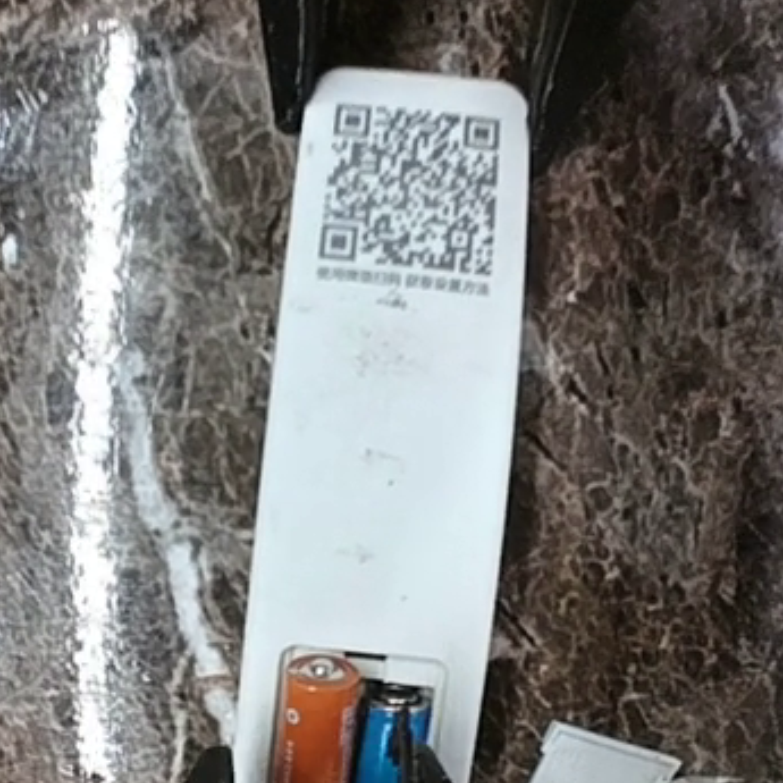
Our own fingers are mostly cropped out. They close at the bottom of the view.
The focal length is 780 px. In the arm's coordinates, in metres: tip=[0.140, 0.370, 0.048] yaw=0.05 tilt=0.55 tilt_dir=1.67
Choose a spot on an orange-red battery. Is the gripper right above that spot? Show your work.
Orange-red battery: at (321, 682)
Spot straight below the gripper: (315, 764)
Gap right in the picture ≈ 0.002 m
Gap up in the picture ≈ 0.012 m
Picture right, in the arm's axes = (cos(yaw), sin(yaw)) = (cos(0.05), sin(0.05)) = (0.999, 0.050)
Picture up, in the arm's axes = (-sin(yaw), cos(yaw)) = (-0.050, 0.999)
Move = gap right × picture right + gap up × picture up = 0.002 × (0.999, 0.050) + 0.012 × (-0.050, 0.999) = (0.001, 0.012) m
New position = tip + move = (0.140, 0.370) + (0.001, 0.012) = (0.141, 0.382) m
Distance to move = √(0.001² + 0.012²) = 0.012 m
Lined up (within 0.02 m)? 0.012 < 0.02, so yes
